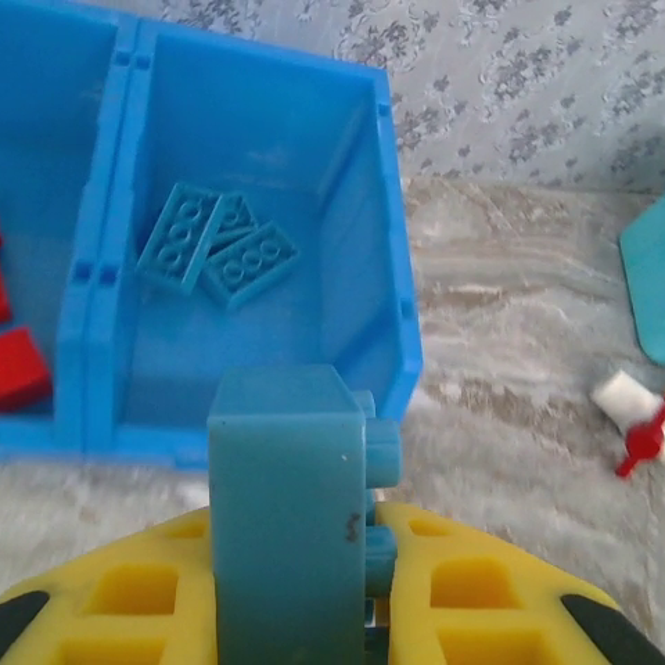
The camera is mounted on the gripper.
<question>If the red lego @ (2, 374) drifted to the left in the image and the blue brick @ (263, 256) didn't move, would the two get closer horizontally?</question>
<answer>no</answer>
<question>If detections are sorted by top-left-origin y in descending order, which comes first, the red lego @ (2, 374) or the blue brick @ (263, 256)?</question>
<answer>the red lego</answer>
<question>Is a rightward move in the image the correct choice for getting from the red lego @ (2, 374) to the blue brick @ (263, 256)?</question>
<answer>yes</answer>
